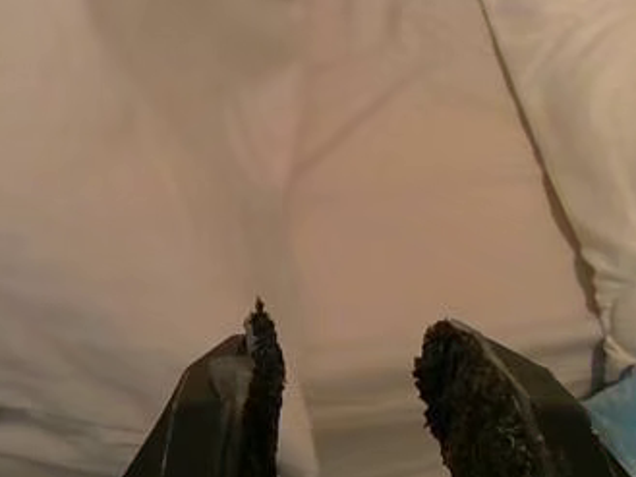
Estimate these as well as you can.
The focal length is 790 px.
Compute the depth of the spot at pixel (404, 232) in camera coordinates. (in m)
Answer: 0.400 metres
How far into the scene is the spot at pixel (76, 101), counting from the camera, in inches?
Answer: 10.6 inches
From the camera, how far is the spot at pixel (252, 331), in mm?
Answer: 103 millimetres
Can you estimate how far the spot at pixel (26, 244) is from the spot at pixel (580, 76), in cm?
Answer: 29.2 centimetres
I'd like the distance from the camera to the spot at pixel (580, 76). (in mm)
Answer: 411 millimetres
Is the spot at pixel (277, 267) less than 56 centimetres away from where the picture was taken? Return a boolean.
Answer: true
